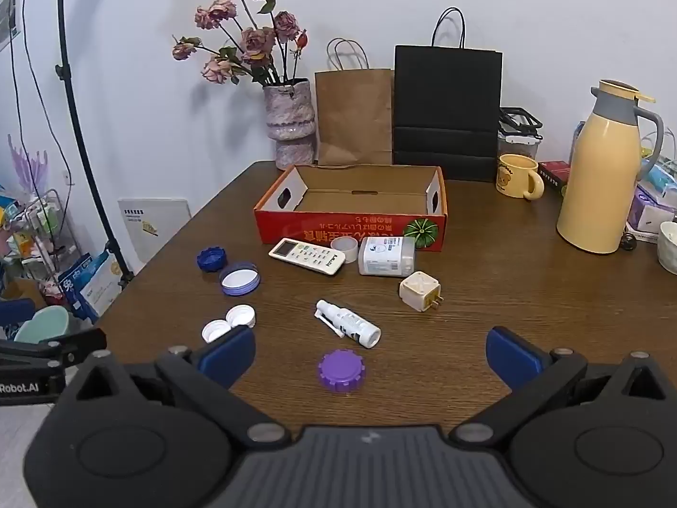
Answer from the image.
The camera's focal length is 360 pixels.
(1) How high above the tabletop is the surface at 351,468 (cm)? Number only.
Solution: 29.0
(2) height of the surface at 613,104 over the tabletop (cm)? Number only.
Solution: 27.6
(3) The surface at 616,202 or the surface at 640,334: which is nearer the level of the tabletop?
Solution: surface at 640,334
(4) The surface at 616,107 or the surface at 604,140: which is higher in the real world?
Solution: surface at 616,107
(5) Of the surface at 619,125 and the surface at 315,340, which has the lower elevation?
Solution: surface at 315,340
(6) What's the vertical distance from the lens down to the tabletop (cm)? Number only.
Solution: 34.4
